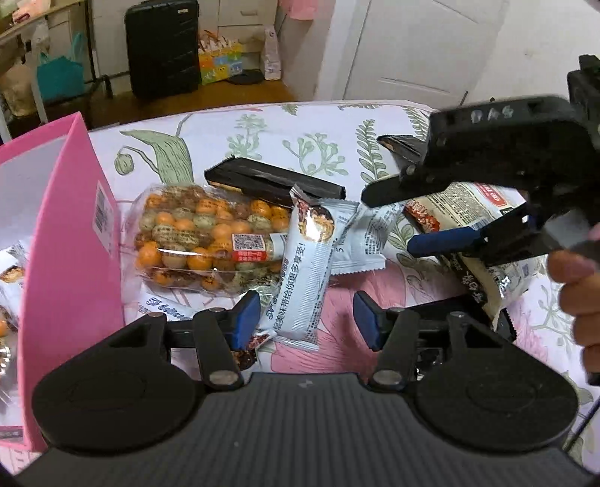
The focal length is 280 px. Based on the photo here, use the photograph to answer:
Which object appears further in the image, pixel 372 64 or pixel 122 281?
pixel 372 64

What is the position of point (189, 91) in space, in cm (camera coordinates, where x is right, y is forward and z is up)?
(-59.9, 126.2, 74.3)

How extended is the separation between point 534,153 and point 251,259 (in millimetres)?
169

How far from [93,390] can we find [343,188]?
24.7 centimetres

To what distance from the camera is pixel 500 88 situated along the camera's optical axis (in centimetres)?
114.2

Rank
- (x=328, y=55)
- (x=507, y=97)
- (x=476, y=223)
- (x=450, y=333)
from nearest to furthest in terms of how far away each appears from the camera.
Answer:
(x=450, y=333) → (x=476, y=223) → (x=328, y=55) → (x=507, y=97)

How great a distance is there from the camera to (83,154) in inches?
5.52

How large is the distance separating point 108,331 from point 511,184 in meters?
0.236

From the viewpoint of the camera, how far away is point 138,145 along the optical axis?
11.02 inches

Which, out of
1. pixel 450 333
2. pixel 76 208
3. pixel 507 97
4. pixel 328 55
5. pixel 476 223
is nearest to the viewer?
pixel 450 333

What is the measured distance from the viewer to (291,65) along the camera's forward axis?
1308 millimetres

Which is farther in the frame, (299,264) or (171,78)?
(171,78)

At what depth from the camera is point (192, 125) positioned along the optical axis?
32.8 cm

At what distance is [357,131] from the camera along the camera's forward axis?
0.356 m

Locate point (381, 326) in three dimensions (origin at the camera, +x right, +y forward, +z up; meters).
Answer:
(0.031, 0.105, -0.038)

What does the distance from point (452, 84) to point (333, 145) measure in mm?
1452

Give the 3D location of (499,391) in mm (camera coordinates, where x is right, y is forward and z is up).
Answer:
(45, 45, -37)

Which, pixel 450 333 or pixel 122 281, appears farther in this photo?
pixel 122 281

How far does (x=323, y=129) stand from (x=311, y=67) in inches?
40.12

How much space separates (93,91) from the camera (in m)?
0.910

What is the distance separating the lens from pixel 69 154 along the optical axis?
4.63 inches

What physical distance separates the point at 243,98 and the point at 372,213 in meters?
1.325

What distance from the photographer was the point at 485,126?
0.089m
